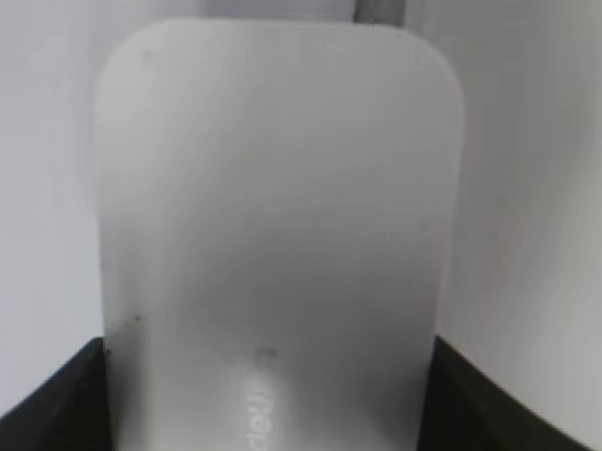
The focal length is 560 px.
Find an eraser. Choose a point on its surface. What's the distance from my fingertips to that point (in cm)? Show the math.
Where the fingertips would meet: at (261, 371), depth ≈ 12.1 cm
Eraser: at (276, 206), depth ≈ 9.3 cm
Ahead = object depth − fingertip depth = 9.3 − 12.1 = -2.8 cm
Right of the fingertips ≈ 0.3 cm
Down from the fingertips ≈ -3.3 cm
Straight-line distance = √(ahead² + right² + down²) = √((-2.8)² + 0.3² + (-3.3)²) = 4.3 cm
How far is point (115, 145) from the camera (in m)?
0.09
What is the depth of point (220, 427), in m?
0.11
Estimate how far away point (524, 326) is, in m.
0.18
